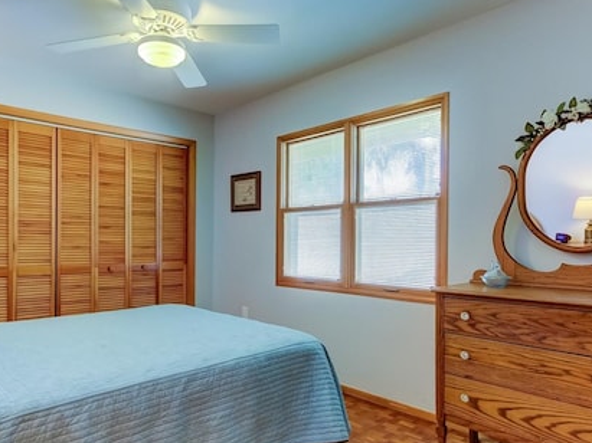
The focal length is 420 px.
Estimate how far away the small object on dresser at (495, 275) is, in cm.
219.7
